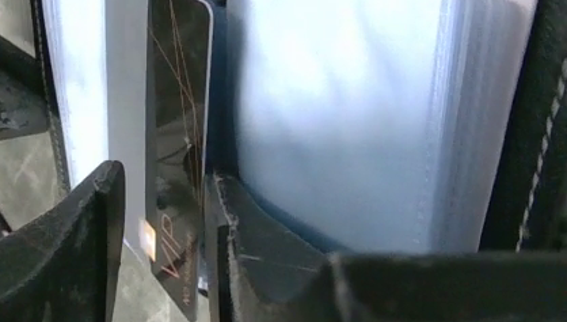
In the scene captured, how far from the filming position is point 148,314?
208 millimetres

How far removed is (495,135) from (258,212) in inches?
1.61

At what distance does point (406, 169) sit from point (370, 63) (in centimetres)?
1.9

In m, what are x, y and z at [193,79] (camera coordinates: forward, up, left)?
(0.130, 0.018, 0.020)

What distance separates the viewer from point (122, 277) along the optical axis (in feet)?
0.708

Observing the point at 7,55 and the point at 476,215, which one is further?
the point at 7,55

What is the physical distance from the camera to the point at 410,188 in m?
0.105

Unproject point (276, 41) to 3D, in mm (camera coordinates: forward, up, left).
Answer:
(117, 24, 2)

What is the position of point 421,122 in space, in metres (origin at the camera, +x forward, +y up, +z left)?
(0.100, 0.006, -0.022)

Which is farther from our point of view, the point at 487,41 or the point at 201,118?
the point at 201,118

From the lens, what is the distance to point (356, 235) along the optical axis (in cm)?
11.6

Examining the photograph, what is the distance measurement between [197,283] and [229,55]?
6.0 cm

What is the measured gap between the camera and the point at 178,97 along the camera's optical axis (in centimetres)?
13.7

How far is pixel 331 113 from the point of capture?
112 millimetres

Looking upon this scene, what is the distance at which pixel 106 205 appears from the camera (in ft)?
0.377

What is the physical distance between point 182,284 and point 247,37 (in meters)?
0.070

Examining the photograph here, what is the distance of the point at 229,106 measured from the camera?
13.2cm

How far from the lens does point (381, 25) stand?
99 mm

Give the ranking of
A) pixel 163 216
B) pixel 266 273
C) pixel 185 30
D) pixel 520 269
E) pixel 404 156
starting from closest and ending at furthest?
pixel 520 269 < pixel 266 273 < pixel 404 156 < pixel 185 30 < pixel 163 216

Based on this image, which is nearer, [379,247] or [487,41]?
[487,41]

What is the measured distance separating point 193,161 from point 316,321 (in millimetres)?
101

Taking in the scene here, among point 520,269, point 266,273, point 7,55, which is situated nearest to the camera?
point 520,269
